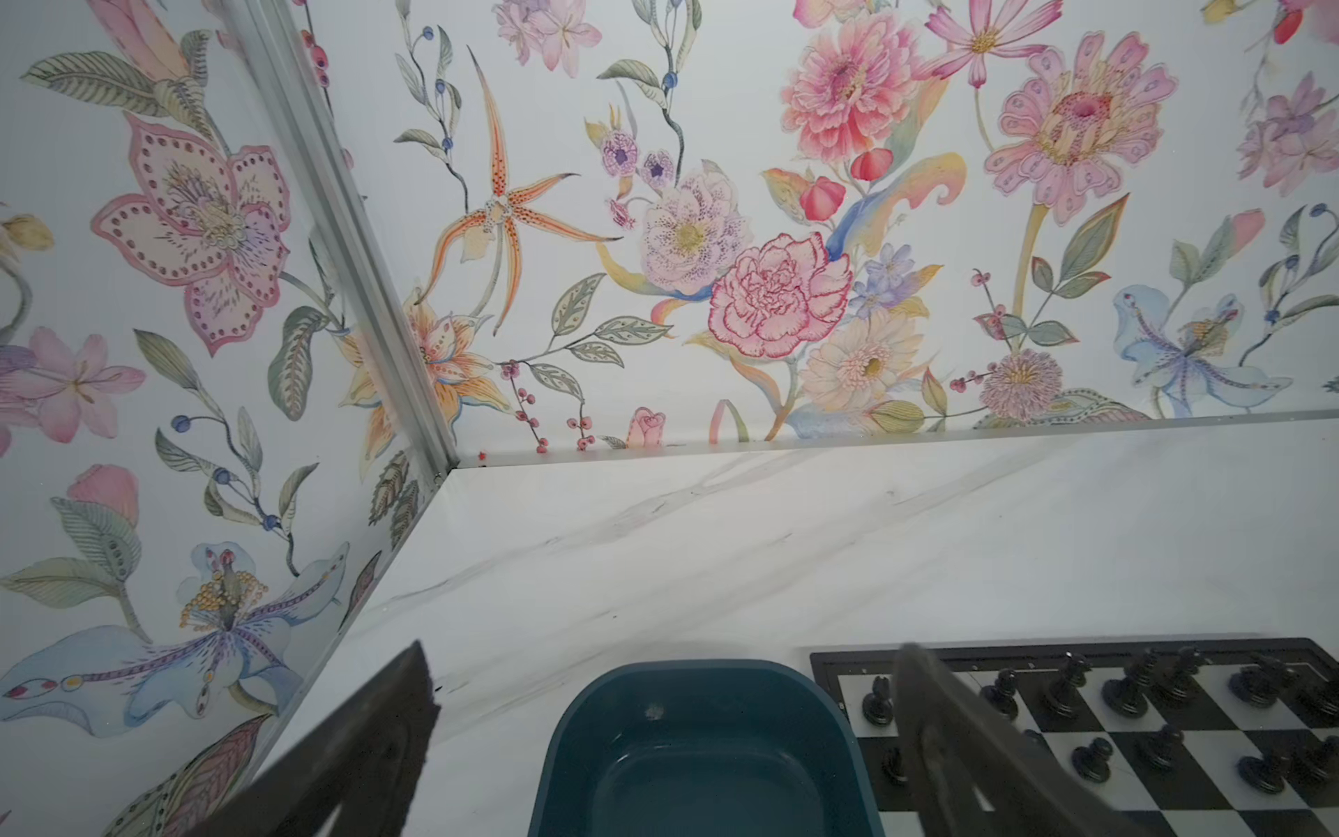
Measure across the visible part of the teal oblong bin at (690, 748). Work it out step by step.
Actual size ≈ 16.2 cm
Opposite edges: (549, 748), (858, 748)
Size in the image = 858 − 549 = 309 px
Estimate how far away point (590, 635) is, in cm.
38.3
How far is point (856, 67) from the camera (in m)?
0.425
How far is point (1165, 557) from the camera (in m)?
0.385
